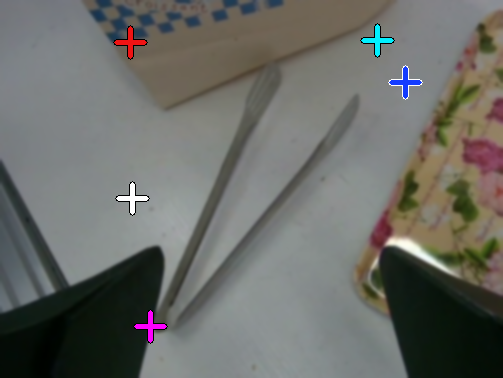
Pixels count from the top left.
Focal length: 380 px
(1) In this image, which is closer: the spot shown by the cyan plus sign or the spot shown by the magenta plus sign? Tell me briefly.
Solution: I'd say the spot shown by the magenta plus sign.
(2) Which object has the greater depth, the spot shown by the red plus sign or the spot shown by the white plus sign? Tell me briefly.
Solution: The spot shown by the white plus sign is the farther one.
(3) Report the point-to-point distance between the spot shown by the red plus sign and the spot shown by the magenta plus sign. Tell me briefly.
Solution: Best guess: 27.2 centimetres.
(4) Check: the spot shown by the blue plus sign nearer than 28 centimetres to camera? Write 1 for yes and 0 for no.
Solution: 0
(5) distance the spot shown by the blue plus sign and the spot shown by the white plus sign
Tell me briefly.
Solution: I'd say 29.8 centimetres.
